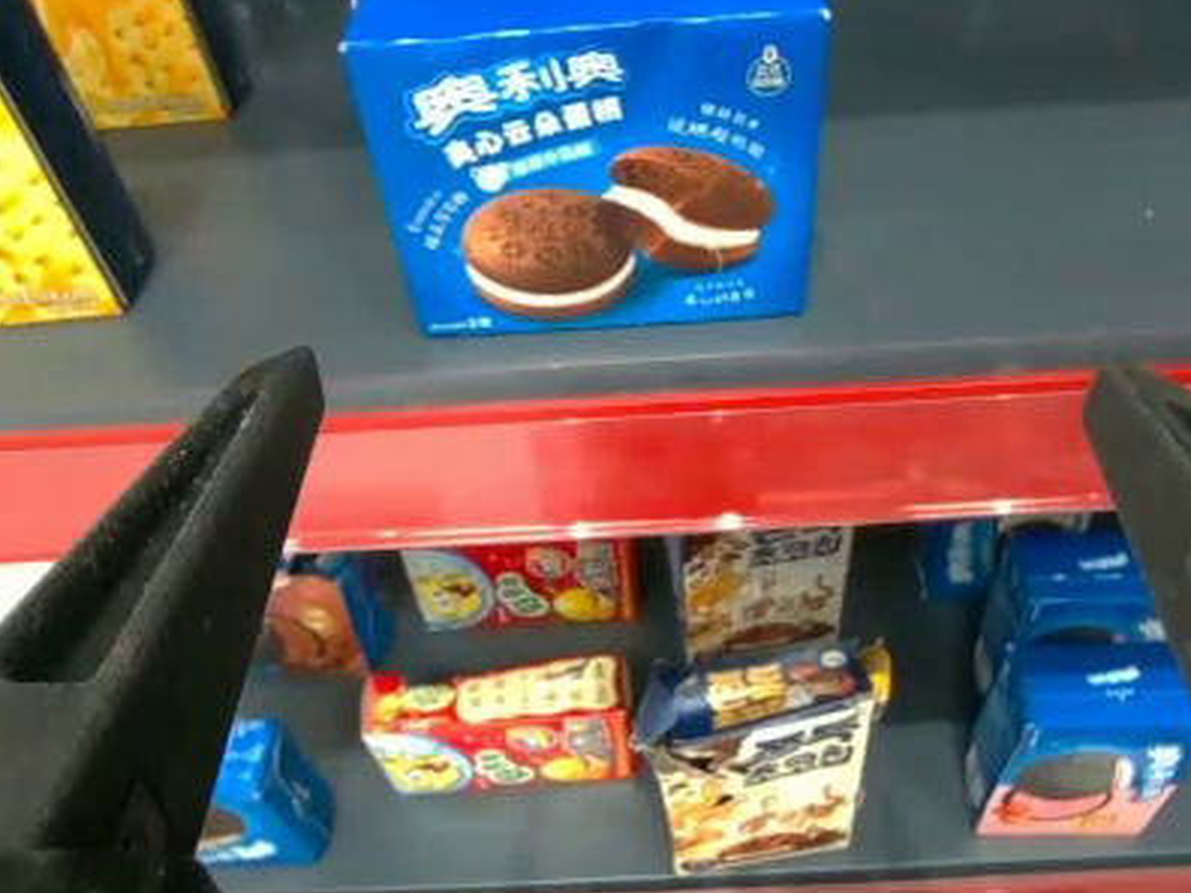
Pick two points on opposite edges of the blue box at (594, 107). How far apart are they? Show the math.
Actual size ≈ 11.1 cm
Edges: (362, 119), (822, 97)
Size in pixels = √((822 − 362)² + (119 − 97)²) = 461 px
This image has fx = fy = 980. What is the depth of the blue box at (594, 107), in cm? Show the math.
Depth = focal length × actual size ÷ size in pixels = 980 × 11.1 ÷ 461 = 23.6 cm
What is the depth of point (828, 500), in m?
0.288
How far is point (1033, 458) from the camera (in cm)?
28.0
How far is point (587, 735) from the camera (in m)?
0.587
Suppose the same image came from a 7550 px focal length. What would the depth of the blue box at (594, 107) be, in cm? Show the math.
Depth = focal length × actual size ÷ size in pixels = 7550 × 11.1 ÷ 461 = 181.8 cm
